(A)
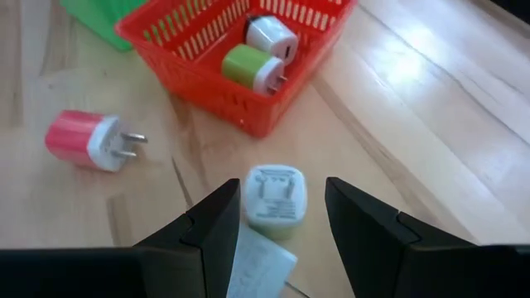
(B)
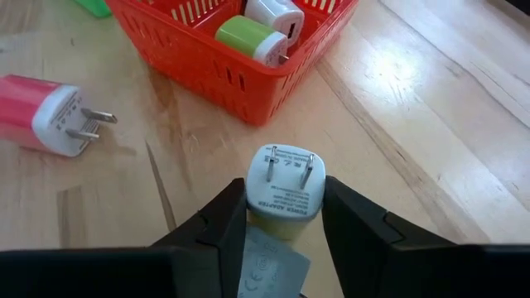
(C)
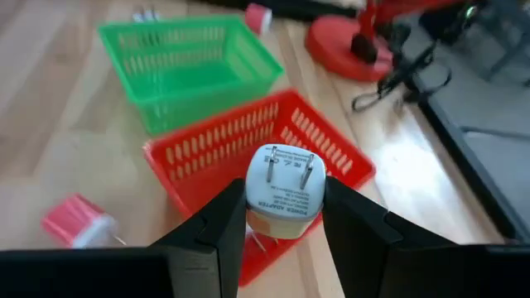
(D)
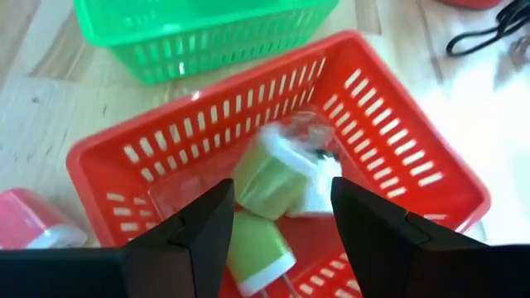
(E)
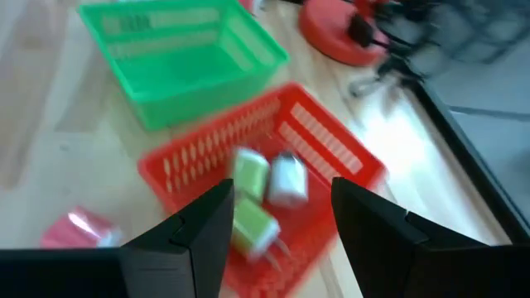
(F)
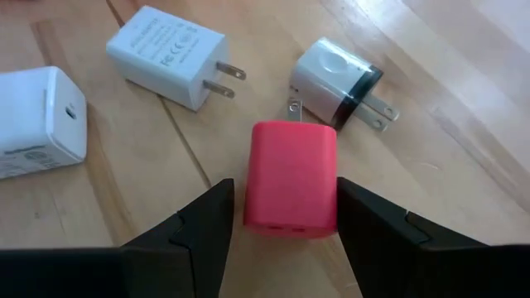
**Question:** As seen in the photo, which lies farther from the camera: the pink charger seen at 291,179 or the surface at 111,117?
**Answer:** The surface at 111,117.

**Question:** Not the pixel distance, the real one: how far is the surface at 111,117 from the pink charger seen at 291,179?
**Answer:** Roughly 108 millimeters.

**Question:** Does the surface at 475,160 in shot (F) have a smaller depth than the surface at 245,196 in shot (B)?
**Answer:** No.

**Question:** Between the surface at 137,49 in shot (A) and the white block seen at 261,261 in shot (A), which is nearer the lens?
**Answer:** The white block seen at 261,261 in shot (A).

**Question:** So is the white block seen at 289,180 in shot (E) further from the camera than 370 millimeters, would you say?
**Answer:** No.

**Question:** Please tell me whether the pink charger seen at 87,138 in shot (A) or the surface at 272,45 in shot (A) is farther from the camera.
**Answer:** The surface at 272,45 in shot (A).

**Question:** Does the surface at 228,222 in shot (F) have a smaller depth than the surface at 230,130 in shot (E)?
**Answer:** Yes.

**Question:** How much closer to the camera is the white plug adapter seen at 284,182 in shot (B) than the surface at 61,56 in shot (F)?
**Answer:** 56 millimeters.

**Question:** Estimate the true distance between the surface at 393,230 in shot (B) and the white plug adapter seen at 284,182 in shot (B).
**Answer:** Roughly 44 millimeters.

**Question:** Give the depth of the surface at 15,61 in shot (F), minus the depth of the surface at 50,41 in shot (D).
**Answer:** -24 millimeters.

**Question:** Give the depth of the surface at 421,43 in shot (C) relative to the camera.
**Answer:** Roughly 2628 millimeters.

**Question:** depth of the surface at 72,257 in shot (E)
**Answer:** Roughly 35 millimeters.

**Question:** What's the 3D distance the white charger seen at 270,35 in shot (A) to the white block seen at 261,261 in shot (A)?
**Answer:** Roughly 152 millimeters.

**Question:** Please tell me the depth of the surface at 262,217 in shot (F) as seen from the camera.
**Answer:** Roughly 92 millimeters.

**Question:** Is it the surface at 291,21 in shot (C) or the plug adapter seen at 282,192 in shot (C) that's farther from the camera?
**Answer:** The surface at 291,21 in shot (C).

